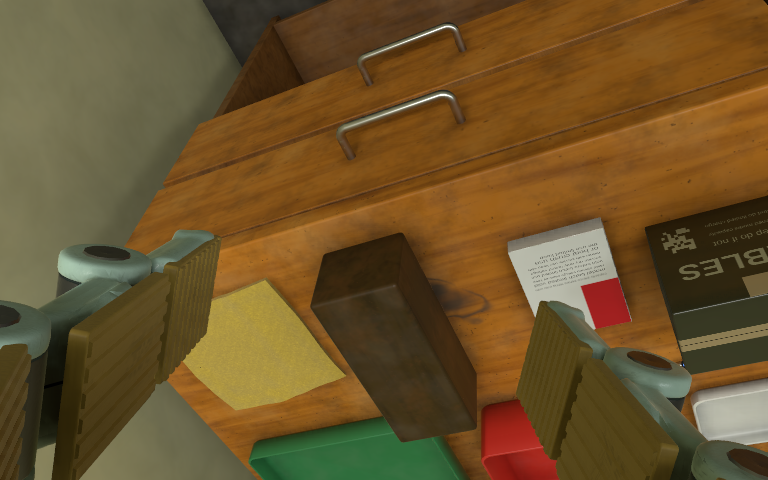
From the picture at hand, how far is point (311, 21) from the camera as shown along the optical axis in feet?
4.285

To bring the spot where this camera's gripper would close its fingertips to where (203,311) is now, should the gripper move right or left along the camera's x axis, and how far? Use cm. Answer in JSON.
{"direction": "left", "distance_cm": 5.0}

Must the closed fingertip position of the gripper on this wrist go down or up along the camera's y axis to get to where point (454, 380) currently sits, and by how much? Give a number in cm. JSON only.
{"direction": "down", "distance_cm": 10.7}

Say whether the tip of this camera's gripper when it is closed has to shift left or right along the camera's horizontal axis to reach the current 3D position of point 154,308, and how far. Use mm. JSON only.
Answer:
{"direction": "left", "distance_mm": 49}

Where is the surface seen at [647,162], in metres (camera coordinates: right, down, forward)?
(0.217, -0.064, 0.573)

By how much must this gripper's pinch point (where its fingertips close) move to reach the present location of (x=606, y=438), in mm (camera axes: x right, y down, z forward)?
(52, 15, -47)

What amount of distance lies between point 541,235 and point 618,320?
0.402ft

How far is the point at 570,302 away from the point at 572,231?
0.081 m

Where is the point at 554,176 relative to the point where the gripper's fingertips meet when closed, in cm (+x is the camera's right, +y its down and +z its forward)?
(14.9, -8.2, 39.3)

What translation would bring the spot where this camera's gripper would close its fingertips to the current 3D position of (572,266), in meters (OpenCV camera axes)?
(0.174, -0.004, 0.432)

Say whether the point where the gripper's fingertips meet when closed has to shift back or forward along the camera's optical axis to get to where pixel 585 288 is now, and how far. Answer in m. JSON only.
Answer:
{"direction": "forward", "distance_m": 0.447}

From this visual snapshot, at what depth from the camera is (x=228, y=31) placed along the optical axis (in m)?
1.394

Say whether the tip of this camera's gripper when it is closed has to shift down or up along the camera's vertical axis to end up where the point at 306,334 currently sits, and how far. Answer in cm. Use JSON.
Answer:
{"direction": "down", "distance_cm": 7.2}

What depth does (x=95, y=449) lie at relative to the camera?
0.138 m

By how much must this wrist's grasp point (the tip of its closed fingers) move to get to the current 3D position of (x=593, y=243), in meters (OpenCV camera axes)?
(0.188, -0.025, 0.413)

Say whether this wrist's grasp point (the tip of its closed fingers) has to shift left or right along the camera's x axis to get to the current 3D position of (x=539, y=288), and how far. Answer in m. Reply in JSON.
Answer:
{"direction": "right", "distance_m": 0.149}

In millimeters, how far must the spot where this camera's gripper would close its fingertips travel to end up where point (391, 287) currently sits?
390

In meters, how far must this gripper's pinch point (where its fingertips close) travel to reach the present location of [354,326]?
0.427

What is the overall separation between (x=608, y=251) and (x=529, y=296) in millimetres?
86

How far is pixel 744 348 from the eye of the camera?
543mm
